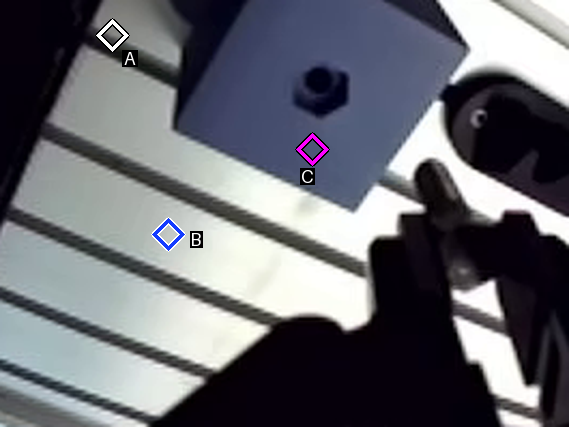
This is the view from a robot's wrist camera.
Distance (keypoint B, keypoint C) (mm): 125
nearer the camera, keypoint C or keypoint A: keypoint C
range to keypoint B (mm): 390
